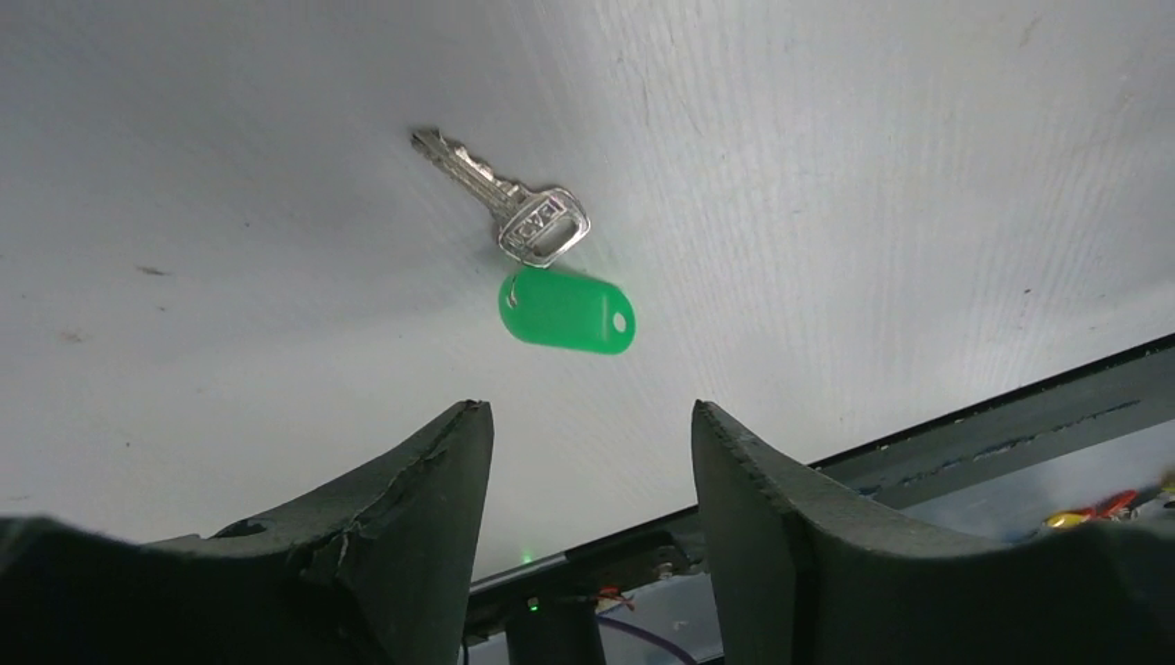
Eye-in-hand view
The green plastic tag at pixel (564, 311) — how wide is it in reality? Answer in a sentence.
I'd say 22 millimetres.
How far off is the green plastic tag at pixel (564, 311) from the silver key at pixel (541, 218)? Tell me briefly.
About 28 millimetres.
